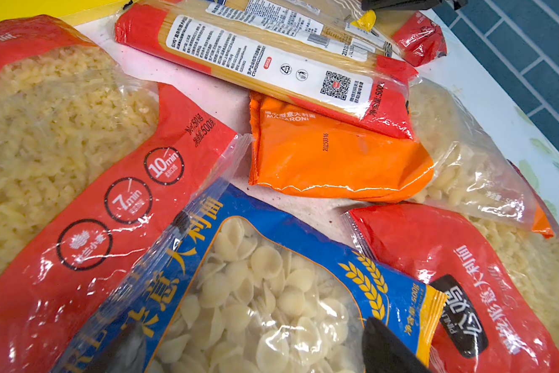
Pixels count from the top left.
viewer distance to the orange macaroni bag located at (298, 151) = 228 mm.
